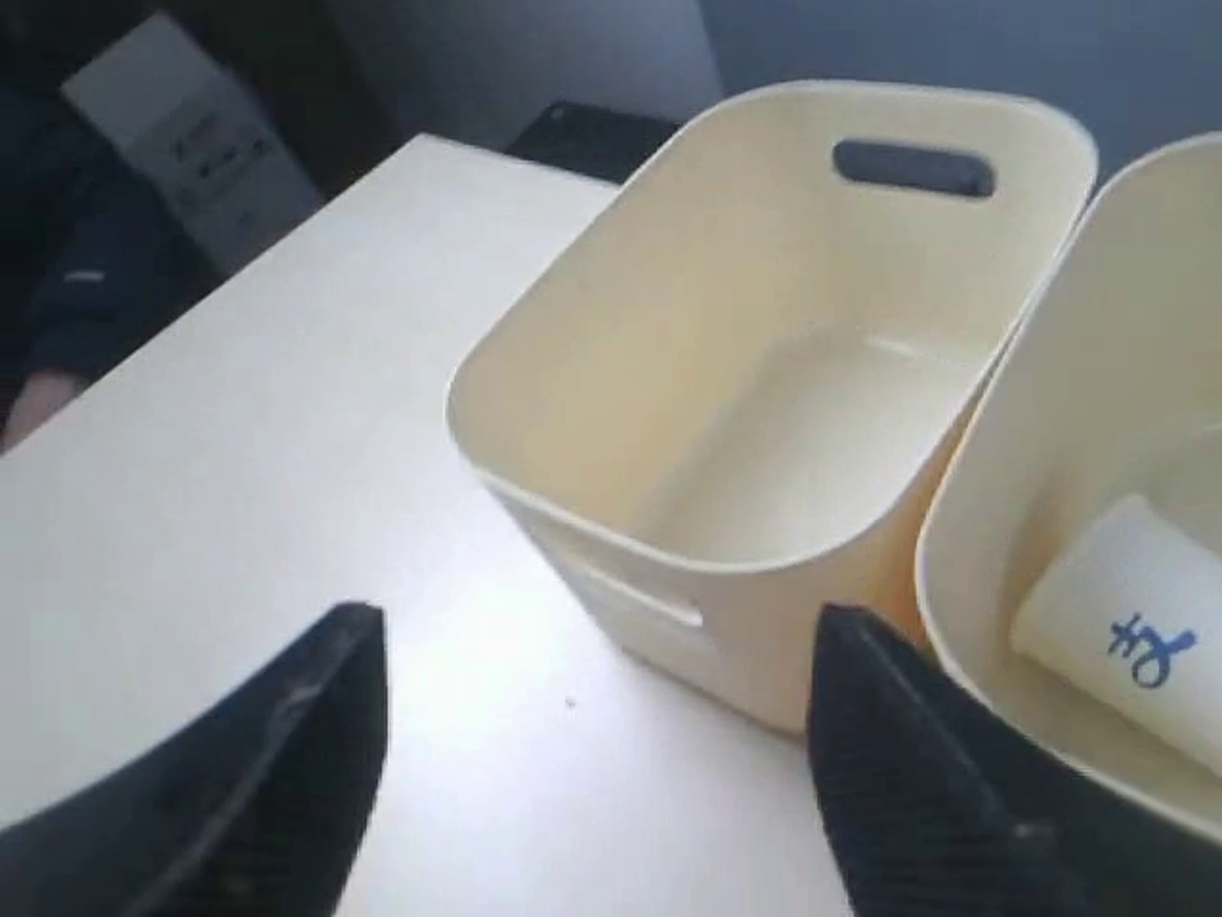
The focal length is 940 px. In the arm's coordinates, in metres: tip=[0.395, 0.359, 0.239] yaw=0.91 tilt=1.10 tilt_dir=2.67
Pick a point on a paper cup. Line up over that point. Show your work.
Paper cup: at (1127, 619)
Going straight down, the gripper lands: below the image
Error right in the image ≈ 0.104 m
Error up in the image ≈ 0.094 m
Image right, in the arm's axes = (cos(yaw), sin(yaw)) = (cos(0.91), sin(0.91)) = (0.614, 0.790)
Image up, in the arm's axes = (-sin(yaw), cos(yaw)) = (-0.790, 0.614)
Move = error right × image right + error up × image up = 0.104 × (0.614, 0.790) + 0.094 × (-0.790, 0.614) = (-0.010, 0.140) m
Target = tip + move = (0.395, 0.359) + (-0.010, 0.140) = (0.385, 0.499) m
Length of the move = √((-0.010)² + 0.140²) = 0.140 m
Lined up already (within 0.02 m)? 0.140 ≥ 0.02, so no
